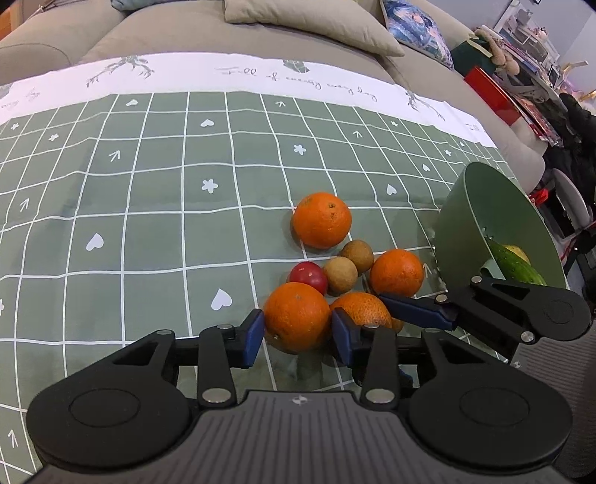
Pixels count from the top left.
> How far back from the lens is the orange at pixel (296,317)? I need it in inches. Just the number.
5.7
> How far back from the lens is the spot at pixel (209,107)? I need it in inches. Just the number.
11.1
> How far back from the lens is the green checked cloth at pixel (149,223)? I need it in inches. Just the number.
7.5
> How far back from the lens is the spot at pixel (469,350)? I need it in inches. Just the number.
3.0
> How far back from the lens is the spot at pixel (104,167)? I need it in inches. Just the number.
7.9
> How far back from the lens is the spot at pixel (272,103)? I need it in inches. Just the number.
12.6
